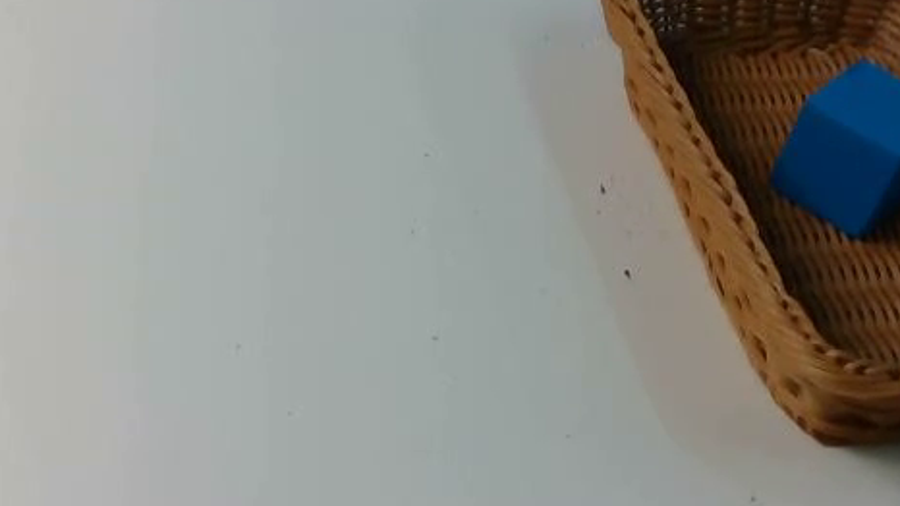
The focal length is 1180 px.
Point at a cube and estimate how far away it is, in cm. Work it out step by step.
Position in the image: (860, 145)
Endpoints: (817, 216), (897, 77)
Span in the image = sqrt((897 - 817)^2 + (216 - 77)^2) = 160 px
Actual span: about 6.9 cm
Depth = focal length * actual span / span in the image = 1180 * 6.9 / 160 = 50.9 cm
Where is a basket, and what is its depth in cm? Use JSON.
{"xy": [692, 155], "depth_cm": 50.0}
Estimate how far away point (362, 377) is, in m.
0.490
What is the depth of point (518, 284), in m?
0.529
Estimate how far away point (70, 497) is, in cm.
44.6
